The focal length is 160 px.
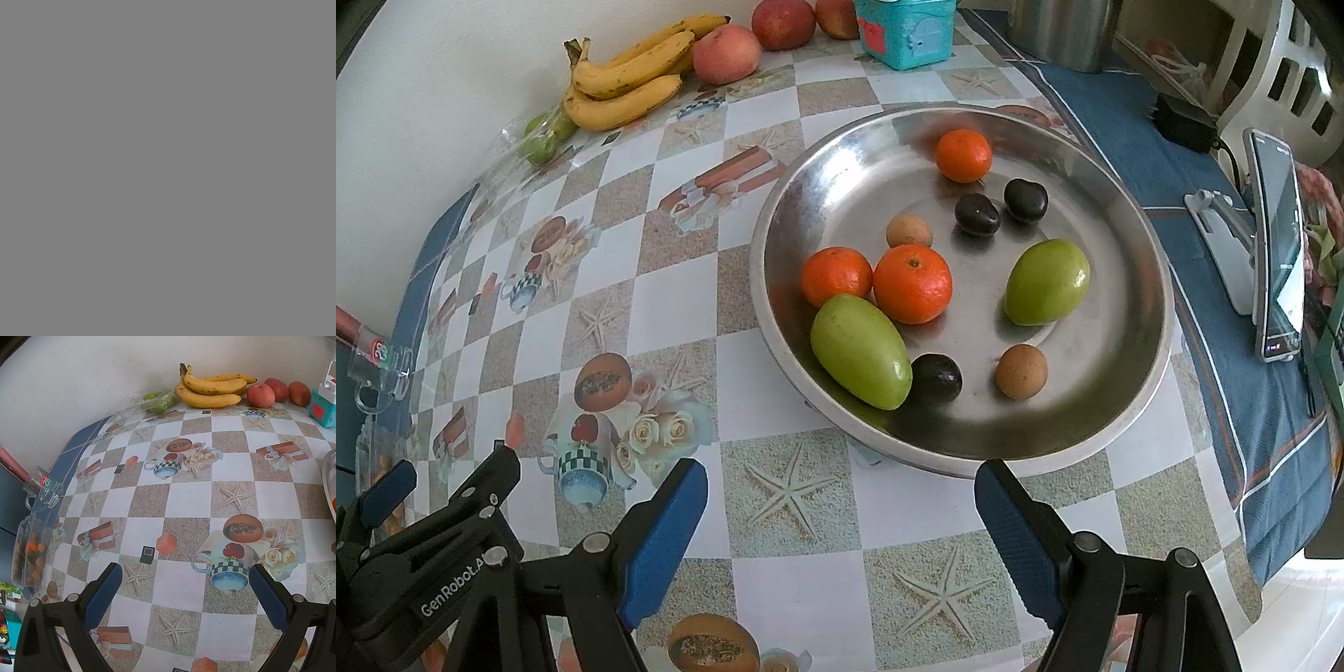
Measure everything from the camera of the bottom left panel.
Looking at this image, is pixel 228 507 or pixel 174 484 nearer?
pixel 228 507

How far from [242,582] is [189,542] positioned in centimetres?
8.6

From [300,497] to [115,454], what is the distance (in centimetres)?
39.3

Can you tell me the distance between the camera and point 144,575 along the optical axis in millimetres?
200

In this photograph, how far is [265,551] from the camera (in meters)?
0.161

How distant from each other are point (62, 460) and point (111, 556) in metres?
0.515

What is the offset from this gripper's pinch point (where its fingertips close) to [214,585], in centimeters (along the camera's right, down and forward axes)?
(4.1, 5.0, 3.9)

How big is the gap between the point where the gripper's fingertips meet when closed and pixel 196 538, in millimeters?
80

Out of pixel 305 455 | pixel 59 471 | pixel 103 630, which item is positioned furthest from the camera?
pixel 59 471

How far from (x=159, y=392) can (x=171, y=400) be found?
9.7 centimetres

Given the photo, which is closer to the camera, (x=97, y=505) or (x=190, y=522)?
(x=190, y=522)

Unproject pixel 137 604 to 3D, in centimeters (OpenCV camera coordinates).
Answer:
(-4.6, 13.5, 18.3)

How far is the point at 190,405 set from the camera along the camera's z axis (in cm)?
35.9

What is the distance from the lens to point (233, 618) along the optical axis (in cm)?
13.7

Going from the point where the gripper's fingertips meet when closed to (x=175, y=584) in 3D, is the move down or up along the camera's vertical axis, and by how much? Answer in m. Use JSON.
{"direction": "down", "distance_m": 0.055}

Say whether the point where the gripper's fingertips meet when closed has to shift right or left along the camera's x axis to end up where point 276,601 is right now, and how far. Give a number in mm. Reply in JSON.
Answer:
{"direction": "right", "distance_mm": 43}

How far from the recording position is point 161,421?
0.368 metres

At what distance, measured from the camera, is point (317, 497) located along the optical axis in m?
0.161

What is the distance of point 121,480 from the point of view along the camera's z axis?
12.17 inches

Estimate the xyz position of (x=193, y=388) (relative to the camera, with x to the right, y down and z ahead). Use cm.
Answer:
(5.4, -30.0, 32.6)

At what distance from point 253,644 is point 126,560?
20.9 centimetres

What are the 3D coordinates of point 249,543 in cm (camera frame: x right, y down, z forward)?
(10.0, 4.9, 17.4)

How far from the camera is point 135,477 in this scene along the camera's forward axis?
299 millimetres

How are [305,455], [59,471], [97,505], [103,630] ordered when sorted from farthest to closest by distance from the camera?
1. [59,471]
2. [97,505]
3. [305,455]
4. [103,630]

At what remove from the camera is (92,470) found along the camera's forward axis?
37.3cm

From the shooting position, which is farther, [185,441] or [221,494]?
[185,441]

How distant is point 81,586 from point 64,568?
0.070 metres
